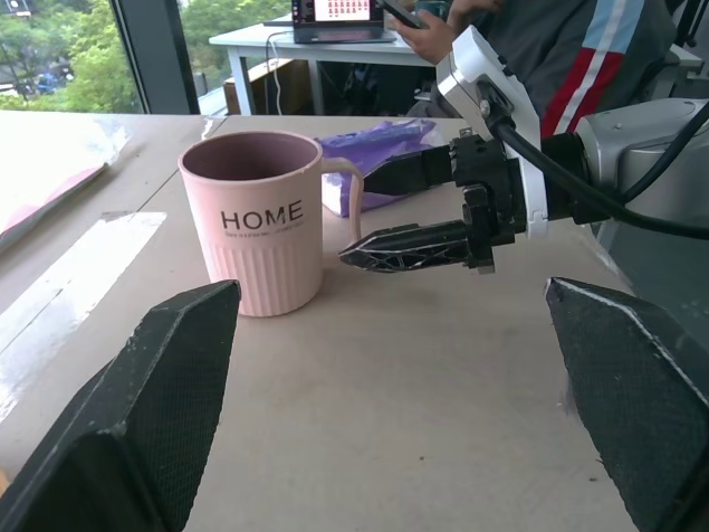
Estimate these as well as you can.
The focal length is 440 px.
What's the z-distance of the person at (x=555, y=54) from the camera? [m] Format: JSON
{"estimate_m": 0.813}
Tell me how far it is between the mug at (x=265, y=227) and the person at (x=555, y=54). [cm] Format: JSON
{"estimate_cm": 80.0}
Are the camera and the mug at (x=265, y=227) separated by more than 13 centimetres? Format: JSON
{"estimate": true}
